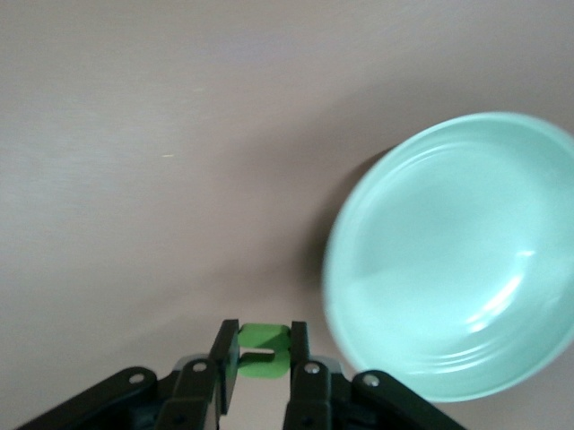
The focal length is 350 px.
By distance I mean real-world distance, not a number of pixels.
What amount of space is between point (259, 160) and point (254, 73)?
52 millimetres

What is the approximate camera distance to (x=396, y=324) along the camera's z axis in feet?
0.817

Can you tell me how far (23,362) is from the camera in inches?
9.07

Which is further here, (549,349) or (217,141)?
(549,349)

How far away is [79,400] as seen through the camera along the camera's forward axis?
0.100 meters

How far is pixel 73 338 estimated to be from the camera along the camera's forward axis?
23.1cm

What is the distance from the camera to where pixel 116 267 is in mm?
224

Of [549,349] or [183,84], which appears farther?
[549,349]

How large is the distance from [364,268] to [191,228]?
118mm

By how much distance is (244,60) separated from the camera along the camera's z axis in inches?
8.09

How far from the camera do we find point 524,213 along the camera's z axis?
242 mm

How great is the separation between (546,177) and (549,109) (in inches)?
1.83

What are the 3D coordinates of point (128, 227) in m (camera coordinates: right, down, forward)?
(-0.102, 0.007, 0.219)

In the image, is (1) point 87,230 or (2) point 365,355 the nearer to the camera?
(1) point 87,230

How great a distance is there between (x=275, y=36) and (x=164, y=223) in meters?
0.133

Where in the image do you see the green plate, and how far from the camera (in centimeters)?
(448,260), 24.4 centimeters

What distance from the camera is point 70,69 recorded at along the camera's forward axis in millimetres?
197

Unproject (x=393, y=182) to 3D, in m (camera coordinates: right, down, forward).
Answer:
(0.067, -0.022, 0.224)
